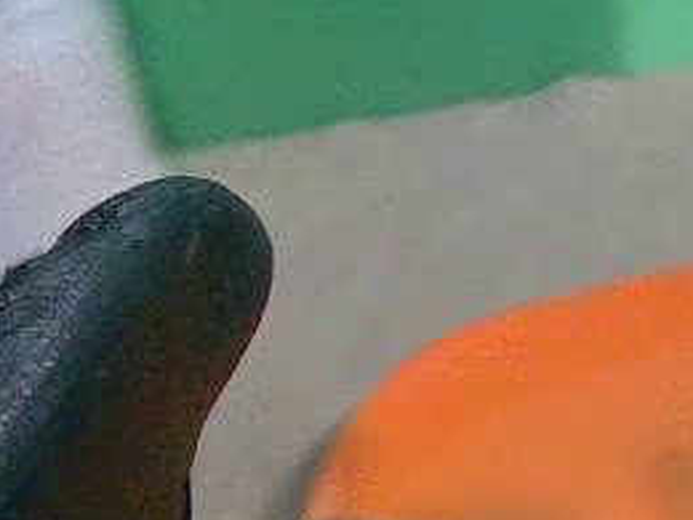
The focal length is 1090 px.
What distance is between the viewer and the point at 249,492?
0.282 m

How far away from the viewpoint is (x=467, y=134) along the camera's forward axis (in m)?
0.418

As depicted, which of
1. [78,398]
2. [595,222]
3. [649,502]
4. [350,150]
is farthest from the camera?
[350,150]

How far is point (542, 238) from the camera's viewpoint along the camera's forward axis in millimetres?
357

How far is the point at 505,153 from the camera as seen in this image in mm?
403

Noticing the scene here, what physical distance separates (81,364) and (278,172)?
13.63 inches

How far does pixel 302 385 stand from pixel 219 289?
22.3 centimetres

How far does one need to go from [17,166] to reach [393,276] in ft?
0.383

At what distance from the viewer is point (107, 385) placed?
0.074 meters

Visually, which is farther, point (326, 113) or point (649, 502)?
point (326, 113)

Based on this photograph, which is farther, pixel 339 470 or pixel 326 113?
pixel 326 113

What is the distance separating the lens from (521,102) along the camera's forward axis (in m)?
0.432

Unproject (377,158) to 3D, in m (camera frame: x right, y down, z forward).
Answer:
(0.012, -0.039, 0.415)

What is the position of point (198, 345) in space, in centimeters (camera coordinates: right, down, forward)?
(-1.1, 0.7, 8.9)

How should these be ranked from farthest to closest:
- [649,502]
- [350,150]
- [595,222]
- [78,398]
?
[350,150] → [595,222] → [649,502] → [78,398]

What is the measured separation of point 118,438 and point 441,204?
313mm

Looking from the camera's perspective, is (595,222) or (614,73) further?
(614,73)

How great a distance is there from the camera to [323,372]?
318 mm

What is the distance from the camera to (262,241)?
105mm

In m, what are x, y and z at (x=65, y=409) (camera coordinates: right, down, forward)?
(-0.017, 0.009, 0.070)

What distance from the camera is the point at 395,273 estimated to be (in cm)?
35.4

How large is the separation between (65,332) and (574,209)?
1.009 ft
